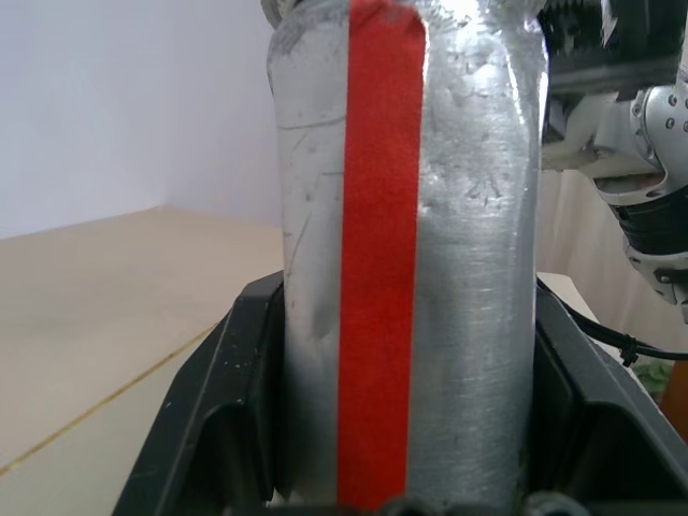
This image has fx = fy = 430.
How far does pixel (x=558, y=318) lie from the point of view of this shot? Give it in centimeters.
about 6.8 centimeters
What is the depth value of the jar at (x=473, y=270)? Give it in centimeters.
about 5.8 centimeters
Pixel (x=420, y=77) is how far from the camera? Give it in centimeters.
about 5.6 centimeters
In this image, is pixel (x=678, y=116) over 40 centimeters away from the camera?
no
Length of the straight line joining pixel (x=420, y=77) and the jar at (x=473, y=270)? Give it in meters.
about 0.027 meters
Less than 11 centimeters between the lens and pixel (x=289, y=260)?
yes
